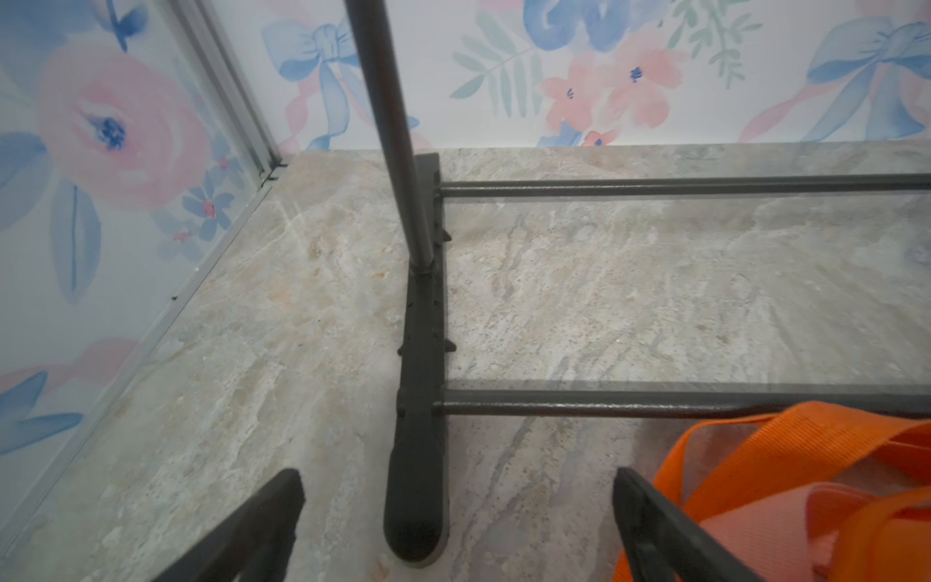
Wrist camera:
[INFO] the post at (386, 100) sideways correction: Left 33 millimetres
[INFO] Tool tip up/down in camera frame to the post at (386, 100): Up
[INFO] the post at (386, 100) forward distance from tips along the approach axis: 105 millimetres
